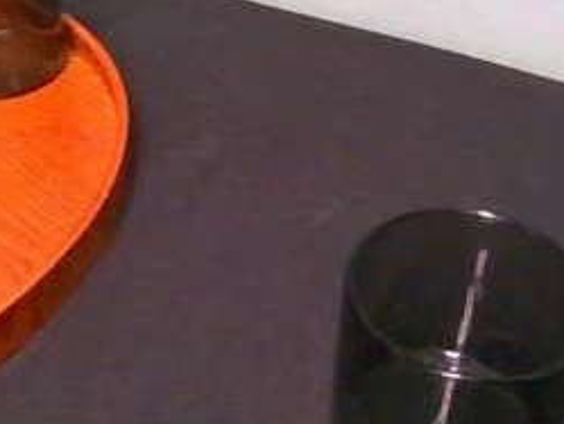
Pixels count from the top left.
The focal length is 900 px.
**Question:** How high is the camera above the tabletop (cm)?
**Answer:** About 21.5 cm

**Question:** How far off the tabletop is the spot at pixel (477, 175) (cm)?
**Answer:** About 0.0 cm

